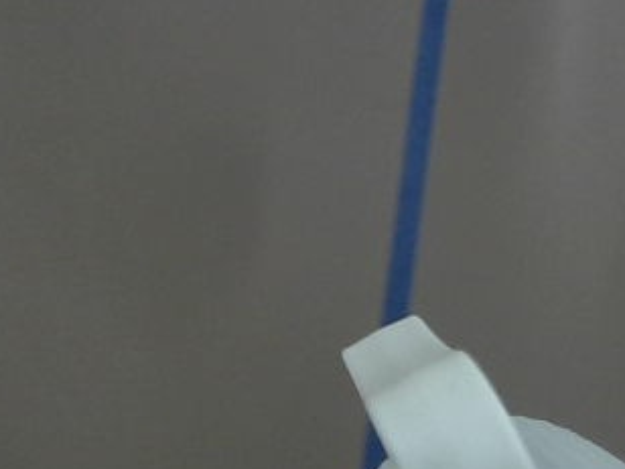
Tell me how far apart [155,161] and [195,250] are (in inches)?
1.46

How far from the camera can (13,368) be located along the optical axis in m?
0.34

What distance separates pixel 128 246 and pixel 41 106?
61mm

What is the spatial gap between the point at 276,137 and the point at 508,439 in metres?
0.23

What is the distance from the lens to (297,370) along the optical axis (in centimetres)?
36.0

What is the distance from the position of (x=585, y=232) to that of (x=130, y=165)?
18.4cm

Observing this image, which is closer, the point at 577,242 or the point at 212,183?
the point at 212,183

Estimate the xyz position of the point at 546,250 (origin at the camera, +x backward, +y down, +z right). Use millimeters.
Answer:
(-383, 7, 95)

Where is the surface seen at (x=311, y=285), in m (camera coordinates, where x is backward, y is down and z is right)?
(-0.364, 0.020, 0.000)

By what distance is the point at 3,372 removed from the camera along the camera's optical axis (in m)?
0.34

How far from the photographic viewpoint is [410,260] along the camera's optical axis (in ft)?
1.22

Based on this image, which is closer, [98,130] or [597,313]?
[98,130]

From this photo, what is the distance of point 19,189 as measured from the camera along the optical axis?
13.66 inches

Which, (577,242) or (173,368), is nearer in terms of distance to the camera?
(173,368)

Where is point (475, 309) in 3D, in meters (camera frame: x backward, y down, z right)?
(-0.375, 0.030, 0.065)

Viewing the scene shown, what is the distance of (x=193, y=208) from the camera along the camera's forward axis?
1.175ft

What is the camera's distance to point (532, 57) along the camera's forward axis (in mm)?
388

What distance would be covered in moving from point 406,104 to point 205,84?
0.262 feet

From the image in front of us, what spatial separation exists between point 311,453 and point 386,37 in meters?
0.17

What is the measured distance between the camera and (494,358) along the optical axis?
0.38 m

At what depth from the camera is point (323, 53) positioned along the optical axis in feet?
1.22
